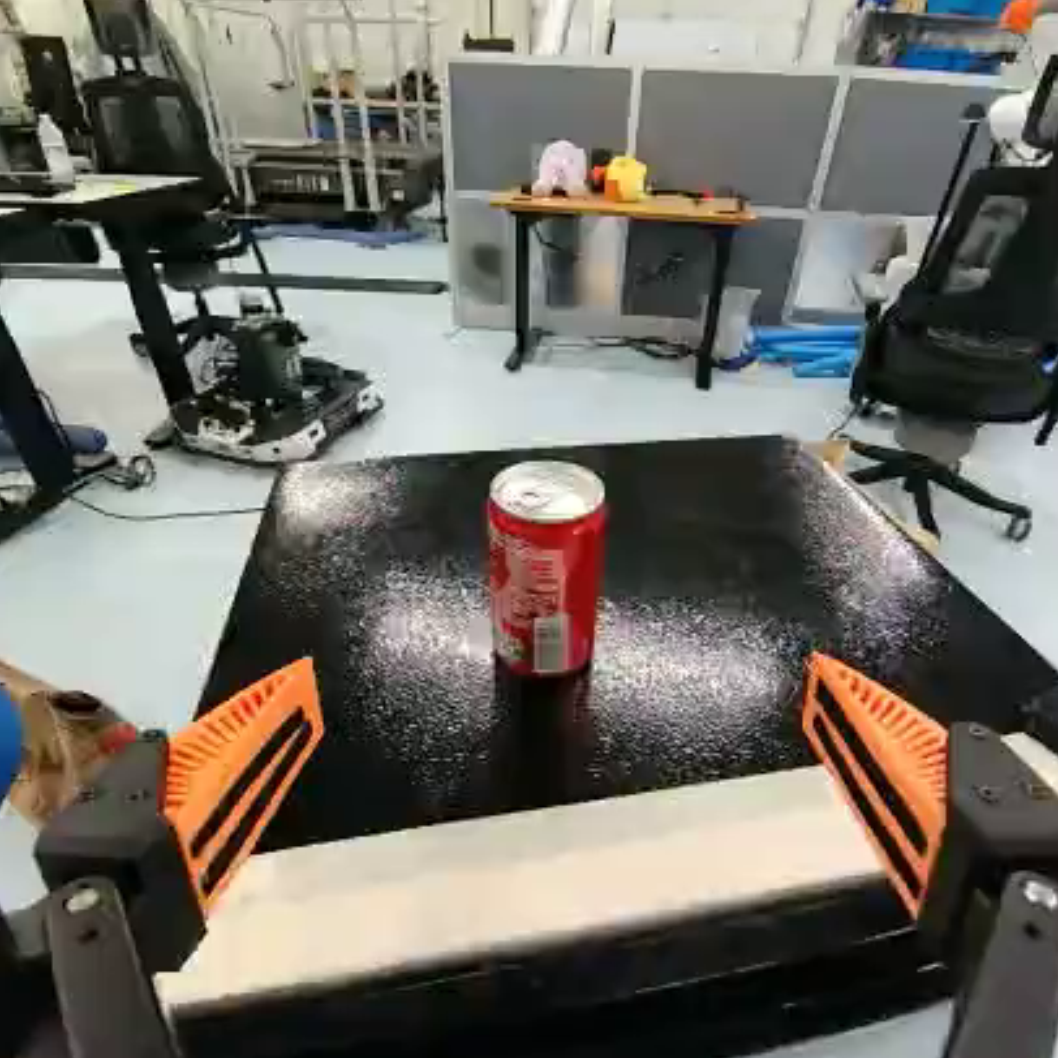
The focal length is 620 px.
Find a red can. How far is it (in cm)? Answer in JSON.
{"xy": [587, 561], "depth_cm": 29.9}
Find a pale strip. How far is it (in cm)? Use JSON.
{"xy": [558, 876], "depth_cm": 25.1}
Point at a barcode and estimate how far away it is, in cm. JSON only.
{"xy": [553, 642], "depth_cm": 32.0}
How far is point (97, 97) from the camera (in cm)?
202.6
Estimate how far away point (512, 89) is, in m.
2.664
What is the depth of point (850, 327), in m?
3.003
